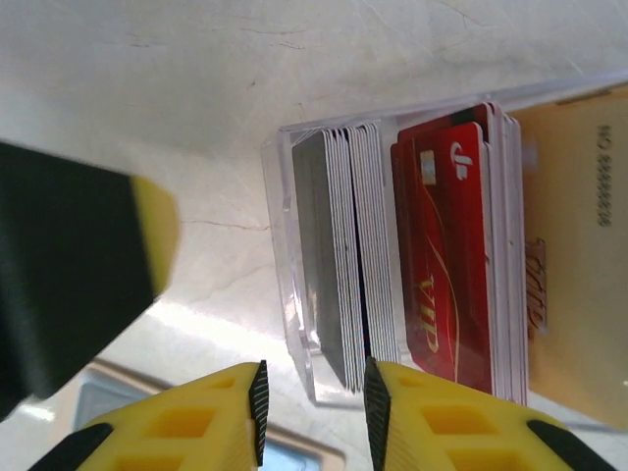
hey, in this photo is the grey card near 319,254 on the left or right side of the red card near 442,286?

left

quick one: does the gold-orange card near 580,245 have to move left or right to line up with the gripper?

left

